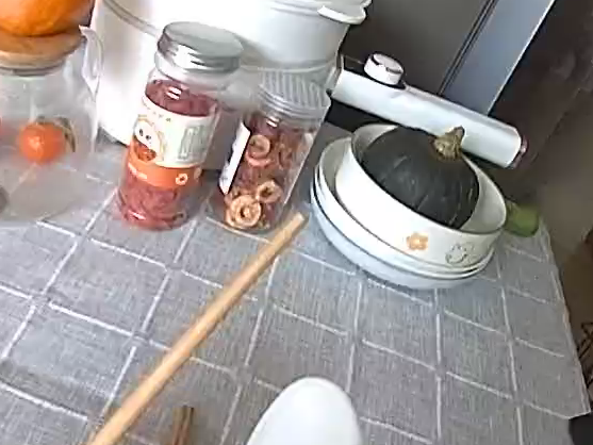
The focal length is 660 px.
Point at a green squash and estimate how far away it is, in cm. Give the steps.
Pixel: (421, 167)
Edges: (368, 176), (476, 178)
Span in the image = √((476 - 368)² + (178 - 176)²) = 108 px
True span ≈ 8.8 cm
Depth = focal length × true span / span in the image = 660 × 8.8 / 108 = 53.8 cm
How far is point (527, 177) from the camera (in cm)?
127.0
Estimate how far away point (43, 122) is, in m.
0.44
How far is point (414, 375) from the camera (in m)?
0.48
